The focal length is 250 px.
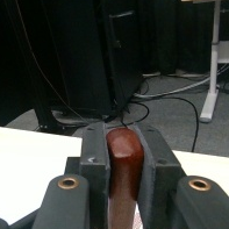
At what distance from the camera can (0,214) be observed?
321 millimetres

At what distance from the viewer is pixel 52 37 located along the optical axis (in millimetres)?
1437

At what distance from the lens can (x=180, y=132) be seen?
1.599 meters

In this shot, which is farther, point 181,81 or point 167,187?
point 181,81

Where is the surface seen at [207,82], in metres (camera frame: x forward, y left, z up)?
(2.079, -0.731, 0.247)

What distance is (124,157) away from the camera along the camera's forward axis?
83 millimetres

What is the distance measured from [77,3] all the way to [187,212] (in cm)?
142.3

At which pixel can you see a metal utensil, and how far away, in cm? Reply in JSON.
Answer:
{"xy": [123, 177], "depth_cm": 8.6}

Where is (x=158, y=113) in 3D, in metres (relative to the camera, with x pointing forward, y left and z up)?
(1.820, -0.307, 0.007)

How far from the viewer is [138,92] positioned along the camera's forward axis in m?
2.123

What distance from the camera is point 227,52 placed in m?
1.787

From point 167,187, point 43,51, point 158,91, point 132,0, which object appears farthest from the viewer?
point 158,91

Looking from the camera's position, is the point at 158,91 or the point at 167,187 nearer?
the point at 167,187

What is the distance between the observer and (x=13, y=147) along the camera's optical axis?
483 millimetres

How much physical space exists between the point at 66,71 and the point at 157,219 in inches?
60.39

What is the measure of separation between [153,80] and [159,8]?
585 mm

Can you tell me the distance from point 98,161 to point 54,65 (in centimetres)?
153.0

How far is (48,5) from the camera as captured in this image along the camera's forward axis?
134.8 centimetres
